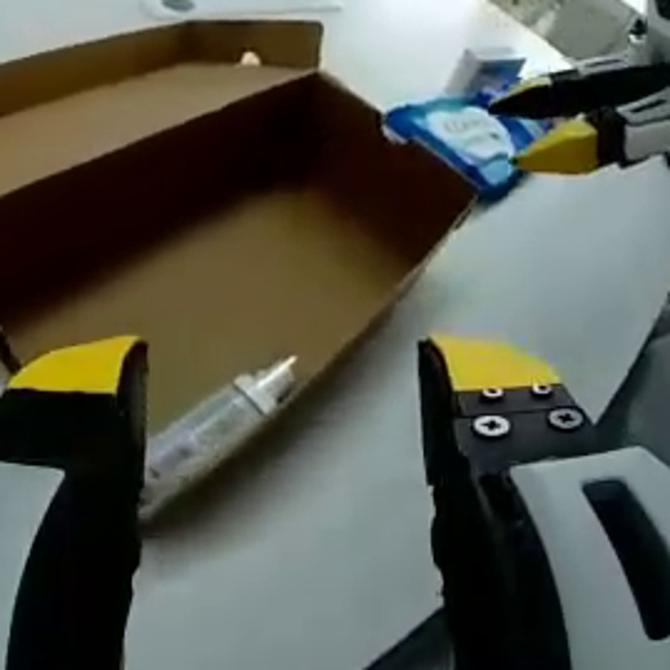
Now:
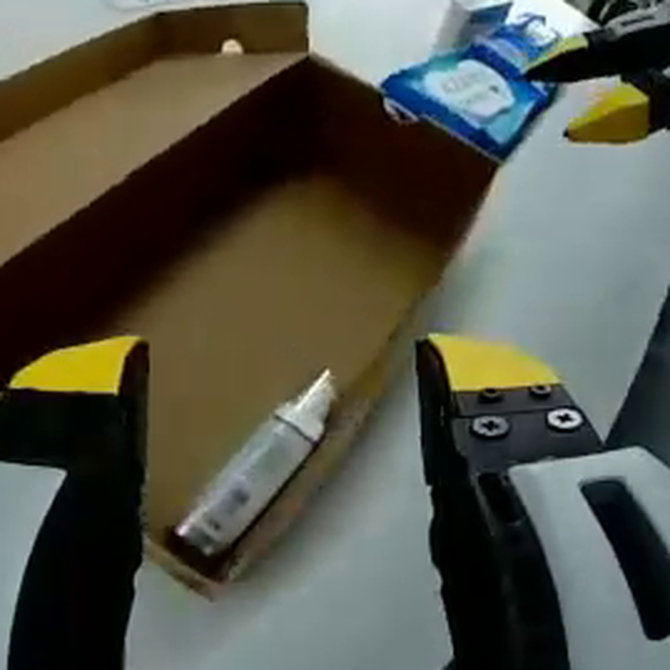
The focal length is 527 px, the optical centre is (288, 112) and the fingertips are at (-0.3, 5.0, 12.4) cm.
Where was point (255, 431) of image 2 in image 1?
[211, 395]
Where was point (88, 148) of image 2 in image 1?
[106, 119]
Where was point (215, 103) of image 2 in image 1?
[225, 97]
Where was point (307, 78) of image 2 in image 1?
[312, 91]
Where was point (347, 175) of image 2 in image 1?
[339, 192]
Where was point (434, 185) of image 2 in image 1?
[418, 205]
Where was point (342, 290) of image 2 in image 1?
[318, 290]
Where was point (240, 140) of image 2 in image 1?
[244, 139]
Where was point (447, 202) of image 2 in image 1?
[426, 223]
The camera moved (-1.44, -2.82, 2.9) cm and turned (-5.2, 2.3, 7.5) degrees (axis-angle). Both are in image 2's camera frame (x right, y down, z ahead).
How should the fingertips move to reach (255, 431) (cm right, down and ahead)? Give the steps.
In image 1: (211, 395)
Lens distortion: too large to triangulate
Estimated depth ≈ 24.2 cm
Right of the camera ≈ -1.7 cm
Down from the camera ≈ 16.9 cm
From the fingertips = (right, down, depth) - fingertips = (-1.7, 16.9, 24.2) - (-0.3, 5.0, 12.4) = (-1.4, 11.9, 11.8) cm
Is that point where the fingertips would close? no
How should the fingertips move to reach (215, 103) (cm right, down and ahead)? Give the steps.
In image 1: (225, 97)
Lens distortion: small
Corrected for the turn = (225, 97) rotated by (5.2, -2.3, -7.5) degrees = (198, 59)
Parallax in y = 59 - 103 = -44 px
Pixels from centre = 59 - 112 = -53 px
Depth = (focal length * move down - pixels from centre * move ahead) / parallax = (527 * (-2.82) - (-53) * 2.9) / (-44) = (-1486.14 - (-153.7)) / (-44) = -1332.44 / (-44) = 30.3 cm
Right of the camera = (x - centre x) * depth / focal length = (215 - 288) * 30.3 / 527 = -4.2 cm
Down from the camera = (y - centre y) * depth / focal length = (103 - 112) * 30.3 / 527 = -0.5 cm
From the fingertips = (right, down, depth) - fingertips = (-4.2, -0.5, 30.3) - (-0.3, 5.0, 12.4) = (-3.9, -5.5, 17.9) cm
Is that point where the fingertips would close? no
